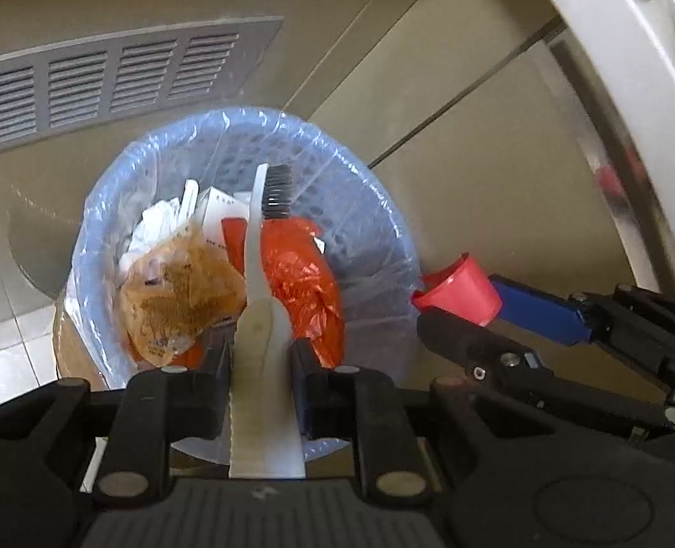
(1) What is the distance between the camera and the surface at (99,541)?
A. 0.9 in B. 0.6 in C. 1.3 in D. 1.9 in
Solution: D
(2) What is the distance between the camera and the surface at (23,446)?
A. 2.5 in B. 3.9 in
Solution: A
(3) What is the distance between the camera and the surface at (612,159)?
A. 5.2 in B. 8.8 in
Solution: B
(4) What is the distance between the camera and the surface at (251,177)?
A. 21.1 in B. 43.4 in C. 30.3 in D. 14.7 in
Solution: D
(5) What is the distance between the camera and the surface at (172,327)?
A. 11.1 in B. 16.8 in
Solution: A
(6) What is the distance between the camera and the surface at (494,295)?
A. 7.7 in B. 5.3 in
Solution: A
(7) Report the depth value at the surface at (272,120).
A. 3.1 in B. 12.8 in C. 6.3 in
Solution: B
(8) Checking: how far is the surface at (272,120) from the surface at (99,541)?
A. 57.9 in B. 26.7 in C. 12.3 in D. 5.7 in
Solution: C
